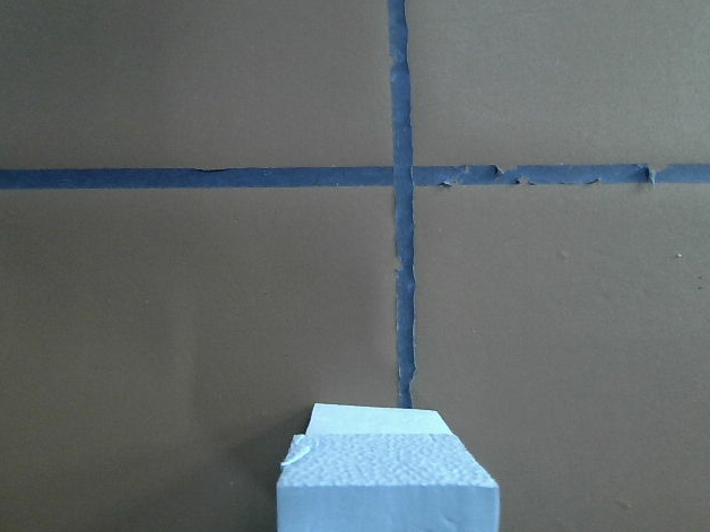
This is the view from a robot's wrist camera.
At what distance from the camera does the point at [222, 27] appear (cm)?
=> 26.7 centimeters
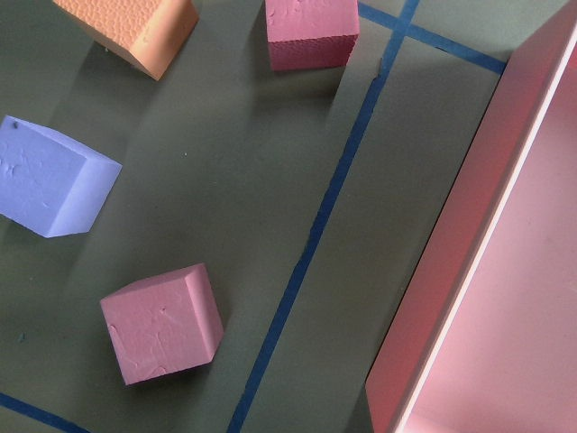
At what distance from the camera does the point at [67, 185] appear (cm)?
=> 27.3 centimeters
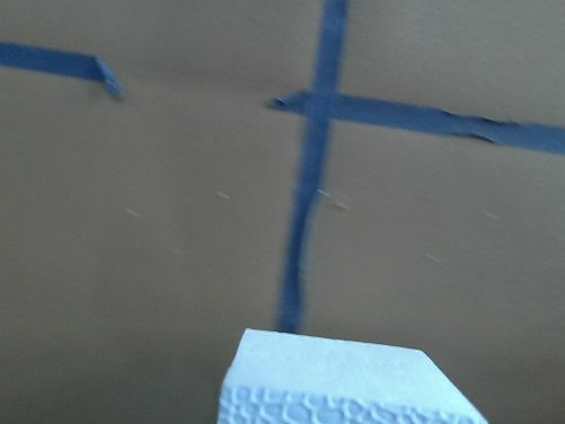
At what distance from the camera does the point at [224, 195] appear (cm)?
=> 19.7 centimeters
